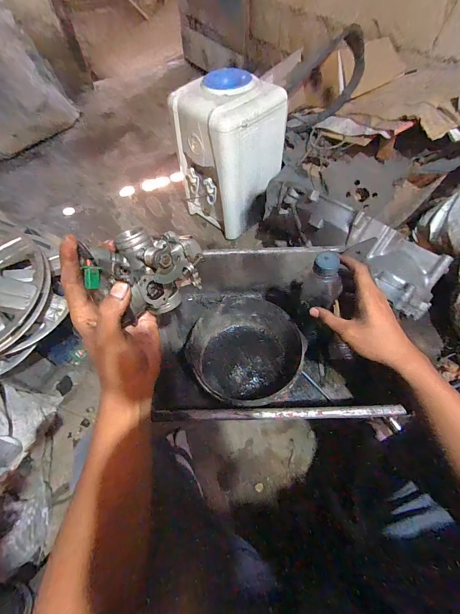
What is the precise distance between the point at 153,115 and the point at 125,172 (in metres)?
0.571

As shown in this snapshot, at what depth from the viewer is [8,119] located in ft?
5.077

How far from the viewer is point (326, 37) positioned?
4.825 feet

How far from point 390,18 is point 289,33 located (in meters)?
0.603

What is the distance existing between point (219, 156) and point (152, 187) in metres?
0.621

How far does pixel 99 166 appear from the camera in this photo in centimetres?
160.7

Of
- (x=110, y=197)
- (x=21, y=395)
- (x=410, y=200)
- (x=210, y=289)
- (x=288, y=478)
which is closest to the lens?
(x=210, y=289)

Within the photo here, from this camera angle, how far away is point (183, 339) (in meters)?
0.556

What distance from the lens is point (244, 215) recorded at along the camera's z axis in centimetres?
116.4

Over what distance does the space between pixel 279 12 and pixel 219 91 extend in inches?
47.34

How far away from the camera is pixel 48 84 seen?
1.590 meters

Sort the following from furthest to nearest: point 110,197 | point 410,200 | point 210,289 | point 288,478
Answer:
point 110,197
point 410,200
point 288,478
point 210,289

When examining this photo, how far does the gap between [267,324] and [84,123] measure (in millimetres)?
1919

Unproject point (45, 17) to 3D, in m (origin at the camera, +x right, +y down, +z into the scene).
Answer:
(-1.078, -1.684, 1.643)

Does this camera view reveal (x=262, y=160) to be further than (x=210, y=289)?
Yes

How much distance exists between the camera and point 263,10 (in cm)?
154.8

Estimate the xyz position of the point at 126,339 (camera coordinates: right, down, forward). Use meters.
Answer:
(-0.094, 0.030, 0.257)

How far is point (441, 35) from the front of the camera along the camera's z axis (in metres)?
1.064

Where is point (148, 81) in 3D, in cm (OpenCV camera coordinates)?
(-57.6, -159.3, 199.2)

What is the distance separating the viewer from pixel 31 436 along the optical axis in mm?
794

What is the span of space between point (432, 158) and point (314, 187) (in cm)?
38.1

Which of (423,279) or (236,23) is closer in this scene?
(423,279)
